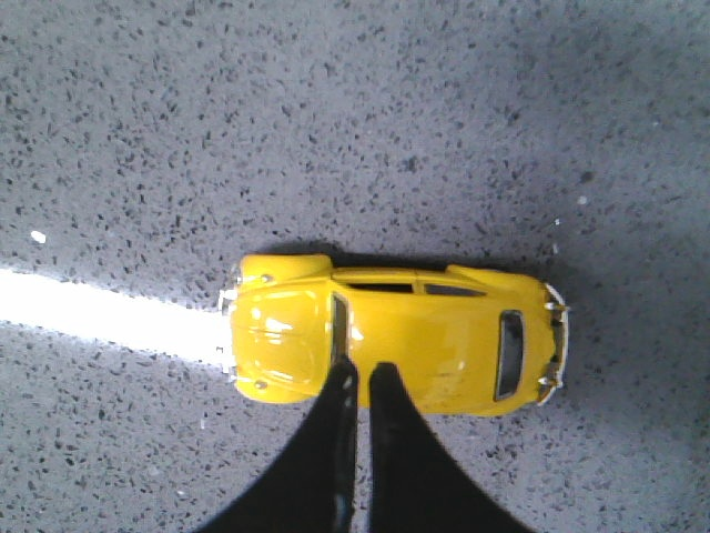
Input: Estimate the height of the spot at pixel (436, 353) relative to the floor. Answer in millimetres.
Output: 37
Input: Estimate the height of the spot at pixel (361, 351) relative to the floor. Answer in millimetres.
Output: 35
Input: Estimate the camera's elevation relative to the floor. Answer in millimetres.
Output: 189
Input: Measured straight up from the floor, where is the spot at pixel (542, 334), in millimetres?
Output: 23
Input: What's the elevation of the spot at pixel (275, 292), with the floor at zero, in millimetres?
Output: 23
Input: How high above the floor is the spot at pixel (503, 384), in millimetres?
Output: 31
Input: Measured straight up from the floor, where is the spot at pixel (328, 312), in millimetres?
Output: 29
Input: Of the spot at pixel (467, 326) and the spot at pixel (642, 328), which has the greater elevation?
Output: spot at pixel (467, 326)
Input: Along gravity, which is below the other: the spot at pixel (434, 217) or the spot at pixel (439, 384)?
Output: spot at pixel (434, 217)
